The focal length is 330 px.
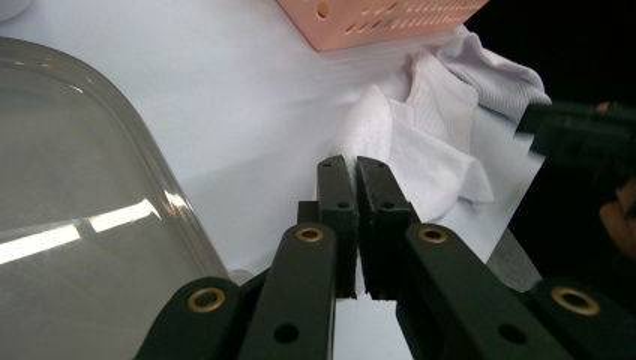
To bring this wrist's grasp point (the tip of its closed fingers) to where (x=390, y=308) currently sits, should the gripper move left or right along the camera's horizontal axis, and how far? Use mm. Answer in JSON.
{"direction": "right", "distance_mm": 22}

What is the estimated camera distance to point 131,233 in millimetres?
98

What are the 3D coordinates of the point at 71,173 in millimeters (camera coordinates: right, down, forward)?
(-74, -2, 97)

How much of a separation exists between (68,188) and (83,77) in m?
0.041

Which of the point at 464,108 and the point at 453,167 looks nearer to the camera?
the point at 453,167

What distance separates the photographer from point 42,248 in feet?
0.279

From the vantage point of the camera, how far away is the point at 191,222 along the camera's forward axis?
0.110m

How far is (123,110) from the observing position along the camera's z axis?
0.114m

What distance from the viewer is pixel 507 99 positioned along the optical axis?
1.012 ft

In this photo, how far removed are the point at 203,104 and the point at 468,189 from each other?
0.548ft

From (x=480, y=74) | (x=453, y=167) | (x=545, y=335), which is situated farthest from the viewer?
(x=480, y=74)

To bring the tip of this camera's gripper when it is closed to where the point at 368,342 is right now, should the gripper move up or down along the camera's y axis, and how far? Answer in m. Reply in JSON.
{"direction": "down", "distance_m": 0.062}

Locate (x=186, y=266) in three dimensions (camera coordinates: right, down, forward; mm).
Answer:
(-41, 27, 102)

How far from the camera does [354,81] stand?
21.3cm

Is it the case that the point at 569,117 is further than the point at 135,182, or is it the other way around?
the point at 569,117

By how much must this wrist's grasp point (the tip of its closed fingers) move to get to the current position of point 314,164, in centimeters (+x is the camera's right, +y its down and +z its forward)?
(-1.2, -1.0, 4.6)

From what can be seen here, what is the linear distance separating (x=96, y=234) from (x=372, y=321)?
10.5cm

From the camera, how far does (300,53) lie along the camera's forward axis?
0.195m

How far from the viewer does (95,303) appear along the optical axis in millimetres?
86

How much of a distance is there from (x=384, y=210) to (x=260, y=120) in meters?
0.092

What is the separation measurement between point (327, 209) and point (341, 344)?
0.069 metres

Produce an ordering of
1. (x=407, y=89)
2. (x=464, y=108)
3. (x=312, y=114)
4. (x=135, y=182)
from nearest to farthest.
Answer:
(x=135, y=182)
(x=312, y=114)
(x=407, y=89)
(x=464, y=108)

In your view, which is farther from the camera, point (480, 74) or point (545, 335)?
point (480, 74)

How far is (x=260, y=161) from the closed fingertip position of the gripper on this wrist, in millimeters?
47

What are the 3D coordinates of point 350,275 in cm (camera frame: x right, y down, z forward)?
(0.8, 2.4, 8.3)

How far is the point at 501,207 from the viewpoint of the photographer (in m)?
0.240
